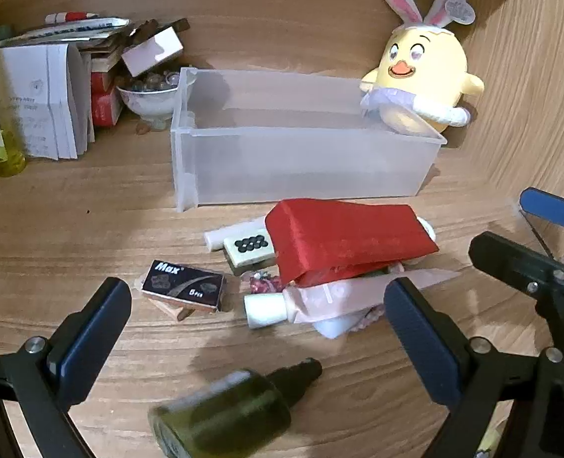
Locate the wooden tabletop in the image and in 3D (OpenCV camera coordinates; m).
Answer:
(139, 220), at (-0.119, -0.005, 0.236)

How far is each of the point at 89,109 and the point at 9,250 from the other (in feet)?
0.622

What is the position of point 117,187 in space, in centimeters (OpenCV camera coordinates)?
(-15.7, -3.7, 26.1)

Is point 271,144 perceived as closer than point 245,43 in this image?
Yes

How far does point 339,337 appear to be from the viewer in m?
0.191

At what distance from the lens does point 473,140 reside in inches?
16.09

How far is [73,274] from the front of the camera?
0.185 metres

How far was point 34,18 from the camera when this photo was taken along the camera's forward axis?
0.798ft

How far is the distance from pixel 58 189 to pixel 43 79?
0.114 m

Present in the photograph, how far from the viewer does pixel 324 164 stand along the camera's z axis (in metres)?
0.255

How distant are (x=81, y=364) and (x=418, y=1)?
1.991 feet

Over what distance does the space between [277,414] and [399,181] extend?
0.826 ft

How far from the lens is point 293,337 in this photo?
0.612 feet

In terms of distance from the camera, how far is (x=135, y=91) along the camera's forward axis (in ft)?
0.992

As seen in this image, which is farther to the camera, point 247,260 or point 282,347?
point 247,260

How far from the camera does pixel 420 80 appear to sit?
350mm

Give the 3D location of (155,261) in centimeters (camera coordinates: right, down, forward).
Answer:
(-8.2, 2.3, 18.8)

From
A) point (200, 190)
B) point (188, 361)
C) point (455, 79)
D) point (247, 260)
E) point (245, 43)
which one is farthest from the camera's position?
point (245, 43)
